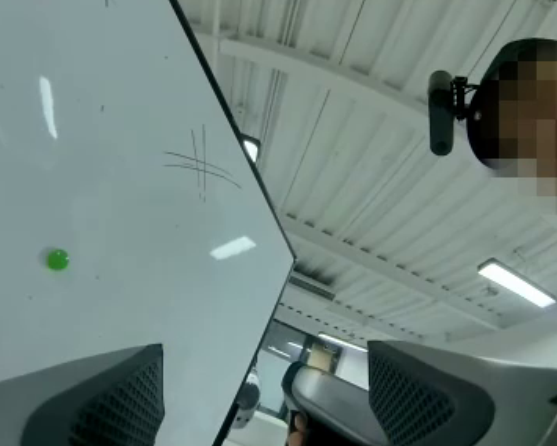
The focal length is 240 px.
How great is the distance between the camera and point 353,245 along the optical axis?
2.848 metres

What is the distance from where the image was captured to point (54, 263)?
256 mm

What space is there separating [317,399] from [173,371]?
48.6cm

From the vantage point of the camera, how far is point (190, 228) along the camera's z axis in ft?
1.625

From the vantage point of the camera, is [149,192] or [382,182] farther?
[382,182]

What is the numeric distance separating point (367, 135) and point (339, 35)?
0.761 m

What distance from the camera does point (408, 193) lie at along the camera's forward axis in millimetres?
1984

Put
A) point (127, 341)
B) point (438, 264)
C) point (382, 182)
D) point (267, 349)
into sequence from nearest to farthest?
point (127, 341) → point (382, 182) → point (438, 264) → point (267, 349)

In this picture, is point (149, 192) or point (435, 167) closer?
point (149, 192)

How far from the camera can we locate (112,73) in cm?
30.7

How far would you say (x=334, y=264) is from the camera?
124.15 inches

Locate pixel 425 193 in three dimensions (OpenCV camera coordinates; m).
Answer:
(1.302, -0.263, 1.901)

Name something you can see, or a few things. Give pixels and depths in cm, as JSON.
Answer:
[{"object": "green magnet", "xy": [55, 258], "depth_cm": 25.9}]

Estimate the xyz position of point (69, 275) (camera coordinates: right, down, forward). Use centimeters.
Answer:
(-31.1, 7.7, 27.9)

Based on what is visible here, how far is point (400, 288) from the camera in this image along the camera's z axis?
2.965 meters

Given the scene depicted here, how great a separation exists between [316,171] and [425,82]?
1.200 meters

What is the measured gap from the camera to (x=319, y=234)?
289.0 centimetres

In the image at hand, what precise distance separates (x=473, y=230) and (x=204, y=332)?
2504 millimetres
